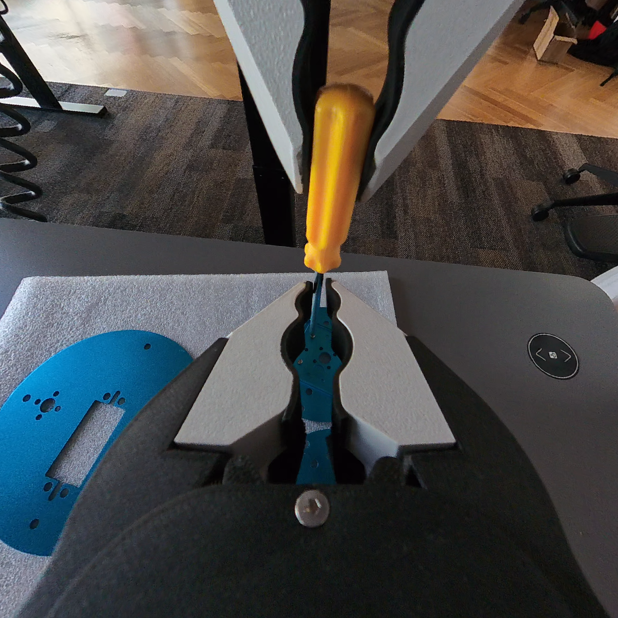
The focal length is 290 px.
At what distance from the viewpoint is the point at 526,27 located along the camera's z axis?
7.919 ft

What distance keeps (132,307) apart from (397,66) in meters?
0.219

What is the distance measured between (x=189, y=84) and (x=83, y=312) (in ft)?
7.070

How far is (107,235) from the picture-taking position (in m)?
0.254

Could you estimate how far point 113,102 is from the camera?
1.672m

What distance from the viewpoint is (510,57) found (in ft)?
6.877

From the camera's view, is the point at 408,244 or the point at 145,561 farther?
the point at 408,244

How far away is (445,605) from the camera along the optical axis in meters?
0.039

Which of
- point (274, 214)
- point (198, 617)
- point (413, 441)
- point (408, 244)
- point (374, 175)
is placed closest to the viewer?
point (198, 617)

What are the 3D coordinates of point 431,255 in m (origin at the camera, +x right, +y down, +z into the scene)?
(0.508, -0.217, 1.151)

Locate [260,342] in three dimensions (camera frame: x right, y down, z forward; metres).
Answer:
(-0.015, 0.011, 0.095)

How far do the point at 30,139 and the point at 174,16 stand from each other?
1.702 metres

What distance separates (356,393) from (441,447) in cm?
2.3

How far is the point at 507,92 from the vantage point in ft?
5.994

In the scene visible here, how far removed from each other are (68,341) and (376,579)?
0.238 m

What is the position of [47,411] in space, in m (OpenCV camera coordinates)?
(-0.156, 0.061, 0.179)

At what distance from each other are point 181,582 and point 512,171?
191.1 cm

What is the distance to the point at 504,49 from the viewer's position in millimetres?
2160

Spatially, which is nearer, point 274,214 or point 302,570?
point 302,570

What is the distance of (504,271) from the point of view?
0.768 ft

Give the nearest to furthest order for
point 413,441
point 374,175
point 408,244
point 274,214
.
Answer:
point 413,441 → point 374,175 → point 274,214 → point 408,244

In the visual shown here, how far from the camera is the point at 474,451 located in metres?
0.061

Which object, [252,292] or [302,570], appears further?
[252,292]
